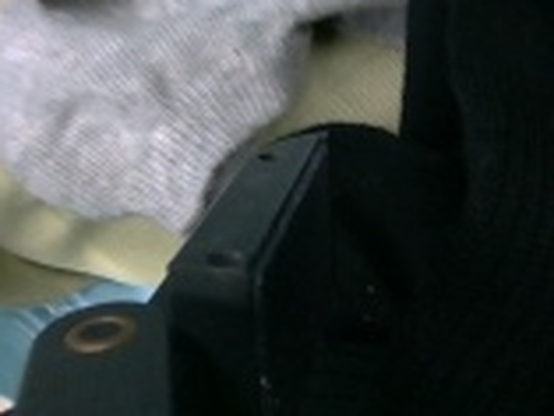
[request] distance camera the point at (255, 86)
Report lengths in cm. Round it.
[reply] 14 cm.
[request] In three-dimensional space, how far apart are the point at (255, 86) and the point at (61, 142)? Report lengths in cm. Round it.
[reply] It comes to 3 cm.
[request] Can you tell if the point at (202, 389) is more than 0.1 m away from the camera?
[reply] no
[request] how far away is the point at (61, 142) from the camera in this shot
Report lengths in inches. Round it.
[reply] The point at (61, 142) sits about 6 in away.
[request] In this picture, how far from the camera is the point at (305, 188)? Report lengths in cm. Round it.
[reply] It's roughly 9 cm from the lens.
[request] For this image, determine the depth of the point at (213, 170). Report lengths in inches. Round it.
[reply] 5 in, roughly.
